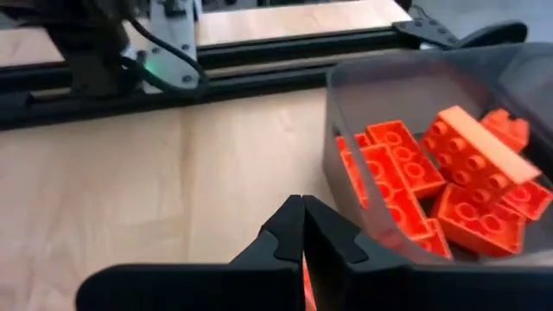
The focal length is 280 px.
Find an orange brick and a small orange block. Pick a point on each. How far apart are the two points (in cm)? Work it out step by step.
Orange brick: pixel (529, 198), depth: about 18.4 cm
Small orange block: pixel (485, 229), depth: about 17.3 cm
Gap across the image: about 4.2 cm
Depth gap = 18.4 - 17.3 = 1.1 cm
Distance = sqrt(gap across the image^2 + depth gap^2) = sqrt(4.2^2 + 1.1^2) = 4.3 cm
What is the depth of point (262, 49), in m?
0.301
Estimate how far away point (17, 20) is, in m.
0.204
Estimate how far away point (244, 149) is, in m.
0.244
